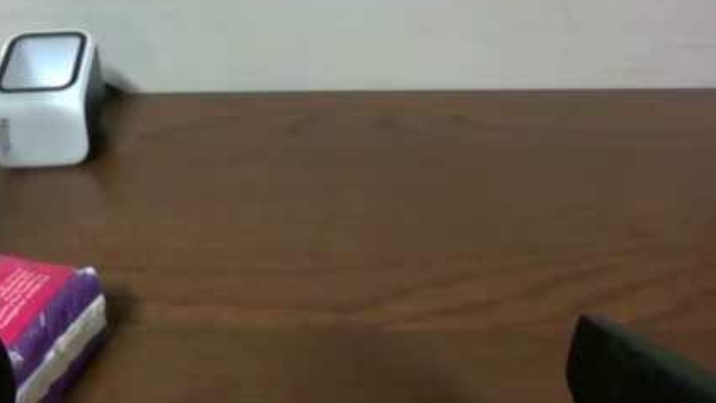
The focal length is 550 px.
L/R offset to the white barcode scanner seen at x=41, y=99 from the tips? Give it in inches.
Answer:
7.8in to the left
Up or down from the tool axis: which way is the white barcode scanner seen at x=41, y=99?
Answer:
down
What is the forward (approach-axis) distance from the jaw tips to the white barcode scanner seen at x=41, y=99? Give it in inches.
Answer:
14.5in
